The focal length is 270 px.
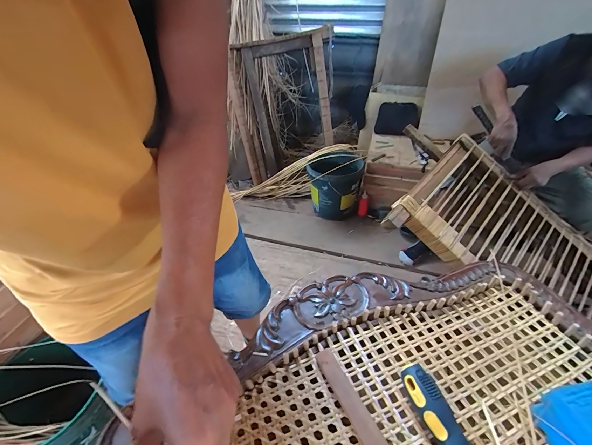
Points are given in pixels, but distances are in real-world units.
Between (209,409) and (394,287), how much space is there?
0.844 ft

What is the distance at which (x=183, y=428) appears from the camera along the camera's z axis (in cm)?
19.2

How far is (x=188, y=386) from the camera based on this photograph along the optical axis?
0.663 feet

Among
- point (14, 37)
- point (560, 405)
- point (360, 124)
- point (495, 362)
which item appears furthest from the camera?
point (360, 124)

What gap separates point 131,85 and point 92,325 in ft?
1.316

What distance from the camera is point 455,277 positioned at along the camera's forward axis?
1.205 ft

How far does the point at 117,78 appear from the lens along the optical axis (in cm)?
21.4

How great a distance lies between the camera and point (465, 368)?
0.278 m

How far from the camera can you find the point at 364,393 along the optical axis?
10.52 inches

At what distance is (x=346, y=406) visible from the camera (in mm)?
247

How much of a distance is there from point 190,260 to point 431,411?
9.85 inches

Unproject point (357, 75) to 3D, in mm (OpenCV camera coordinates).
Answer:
(390, -927, 1695)

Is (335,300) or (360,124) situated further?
(360,124)

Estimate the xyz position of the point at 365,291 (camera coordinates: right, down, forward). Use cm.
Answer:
(9.3, 9.2, 35.9)

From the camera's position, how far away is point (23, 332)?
75.4cm

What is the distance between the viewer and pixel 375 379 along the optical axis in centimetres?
27.5

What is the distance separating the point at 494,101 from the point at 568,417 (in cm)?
108.4

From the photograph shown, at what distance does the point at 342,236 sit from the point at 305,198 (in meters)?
0.356

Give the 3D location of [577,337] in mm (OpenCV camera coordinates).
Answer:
(309, 126, 294)

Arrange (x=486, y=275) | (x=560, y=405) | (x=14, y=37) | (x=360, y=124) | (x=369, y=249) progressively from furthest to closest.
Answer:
(x=360, y=124) → (x=369, y=249) → (x=486, y=275) → (x=560, y=405) → (x=14, y=37)

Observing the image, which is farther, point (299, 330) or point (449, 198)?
point (449, 198)

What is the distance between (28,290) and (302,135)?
6.142 ft
